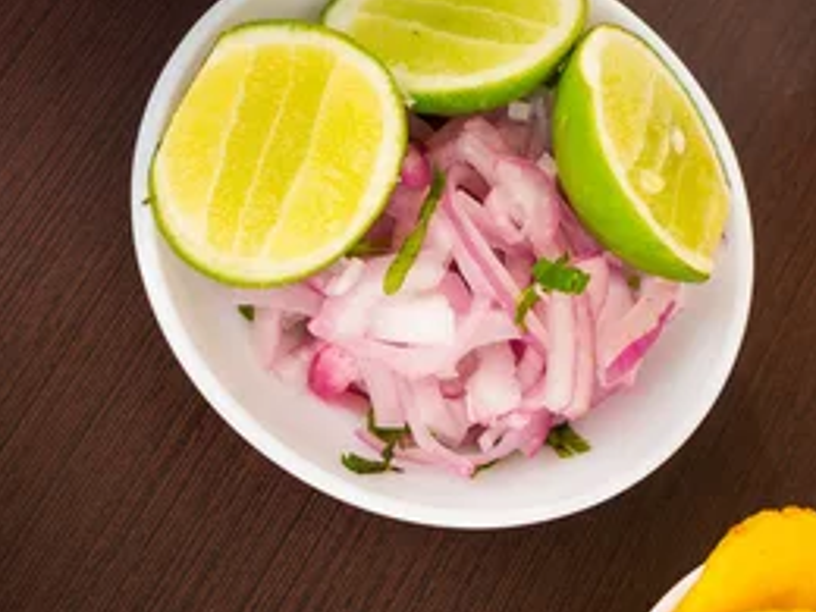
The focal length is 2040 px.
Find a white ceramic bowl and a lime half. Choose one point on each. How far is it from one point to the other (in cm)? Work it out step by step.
White ceramic bowl: at (327, 428), depth ≈ 38.5 cm
Lime half: at (277, 155), depth ≈ 37.1 cm
Offset in the image plane ≈ 5.0 cm
Depth offset = 38.5 - 37.1 = 1.4 cm
Straight-line distance = sqrt(offset in the image plane^2 + depth offset^2) = sqrt(5.0^2 + 1.4^2) = 5.2 cm
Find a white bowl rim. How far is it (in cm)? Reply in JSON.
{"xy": [280, 447], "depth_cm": 36.6}
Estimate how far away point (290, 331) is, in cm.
39.0
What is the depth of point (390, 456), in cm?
38.2
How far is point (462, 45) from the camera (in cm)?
38.7
